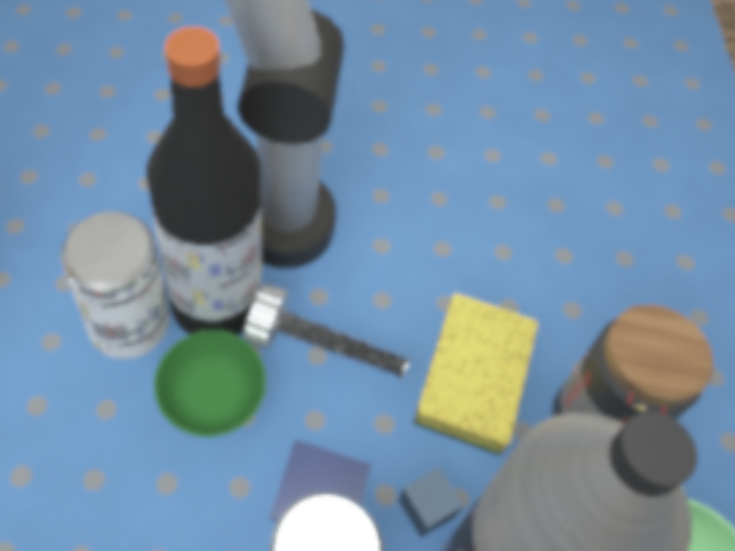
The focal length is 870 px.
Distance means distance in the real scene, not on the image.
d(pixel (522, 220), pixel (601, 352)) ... 8.6 in
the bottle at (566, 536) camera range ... 15.9 in
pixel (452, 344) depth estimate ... 27.4 in
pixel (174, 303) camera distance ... 26.6 in
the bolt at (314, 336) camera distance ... 27.0 in
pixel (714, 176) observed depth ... 33.2 in
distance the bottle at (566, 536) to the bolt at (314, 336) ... 12.5 in
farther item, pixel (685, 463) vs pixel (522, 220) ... pixel (522, 220)
